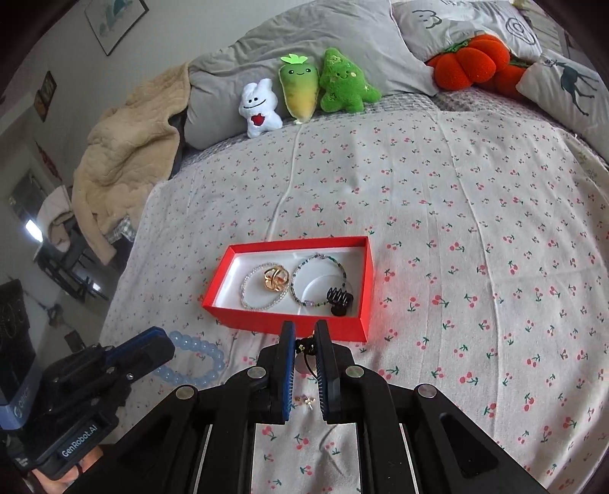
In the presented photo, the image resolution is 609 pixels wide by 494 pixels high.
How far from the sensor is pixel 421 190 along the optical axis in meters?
0.305

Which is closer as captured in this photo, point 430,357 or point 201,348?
point 430,357

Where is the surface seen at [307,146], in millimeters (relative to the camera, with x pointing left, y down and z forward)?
(-3, -244, 427)

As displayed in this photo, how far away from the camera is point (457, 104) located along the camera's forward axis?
1.379 ft

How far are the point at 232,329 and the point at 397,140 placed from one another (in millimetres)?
407

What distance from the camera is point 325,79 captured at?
0.473m

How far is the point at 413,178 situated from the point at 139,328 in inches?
21.60

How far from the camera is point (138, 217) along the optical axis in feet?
2.254

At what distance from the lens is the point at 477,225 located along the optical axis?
235mm

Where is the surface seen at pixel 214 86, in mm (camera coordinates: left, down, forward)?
(323, -640, 598)

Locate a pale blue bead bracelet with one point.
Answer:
(198, 360)

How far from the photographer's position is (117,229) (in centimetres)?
80.2

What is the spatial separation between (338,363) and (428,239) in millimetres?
227

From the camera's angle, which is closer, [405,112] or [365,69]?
[405,112]

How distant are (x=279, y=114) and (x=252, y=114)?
3.14 inches

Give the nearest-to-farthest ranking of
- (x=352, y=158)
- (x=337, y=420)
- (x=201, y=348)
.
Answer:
(x=337, y=420)
(x=201, y=348)
(x=352, y=158)

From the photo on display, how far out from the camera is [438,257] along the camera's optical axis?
241 millimetres

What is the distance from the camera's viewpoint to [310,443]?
0.569 feet
